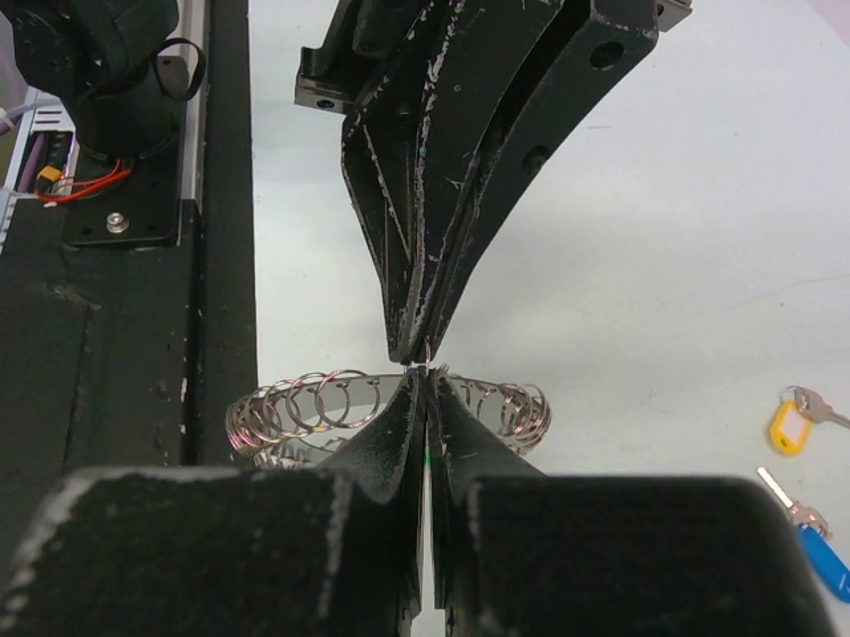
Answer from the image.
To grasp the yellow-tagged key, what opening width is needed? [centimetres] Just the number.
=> 2.4
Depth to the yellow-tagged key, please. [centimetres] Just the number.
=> 34.4
